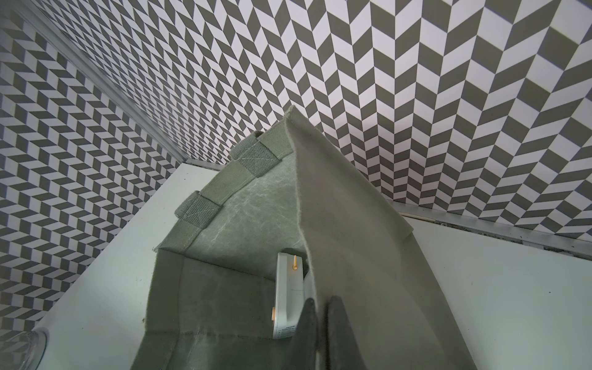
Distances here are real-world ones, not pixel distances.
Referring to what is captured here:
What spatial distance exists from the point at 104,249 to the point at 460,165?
2.999 ft

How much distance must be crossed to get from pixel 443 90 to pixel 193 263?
0.361 metres

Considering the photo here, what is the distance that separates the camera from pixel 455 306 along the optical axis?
1.014 feet

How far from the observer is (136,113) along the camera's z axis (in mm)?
671

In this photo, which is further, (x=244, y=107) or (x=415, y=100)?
(x=244, y=107)

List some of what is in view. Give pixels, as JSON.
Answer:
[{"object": "canvas bag", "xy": [352, 240]}]

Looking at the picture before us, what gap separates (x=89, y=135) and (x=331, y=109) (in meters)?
0.718

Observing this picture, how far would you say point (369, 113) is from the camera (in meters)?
0.299

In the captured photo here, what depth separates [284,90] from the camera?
337mm

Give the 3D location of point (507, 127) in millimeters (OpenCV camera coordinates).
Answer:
(227, -68, 233)

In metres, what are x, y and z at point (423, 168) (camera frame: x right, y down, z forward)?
(0.188, -0.034, 0.331)

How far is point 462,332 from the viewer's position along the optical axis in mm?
289

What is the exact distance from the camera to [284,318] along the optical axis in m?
0.255

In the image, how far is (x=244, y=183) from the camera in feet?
0.689

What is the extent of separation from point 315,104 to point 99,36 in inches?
20.48

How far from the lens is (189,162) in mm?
766

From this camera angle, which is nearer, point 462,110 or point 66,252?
point 462,110

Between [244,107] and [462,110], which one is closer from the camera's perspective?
[462,110]
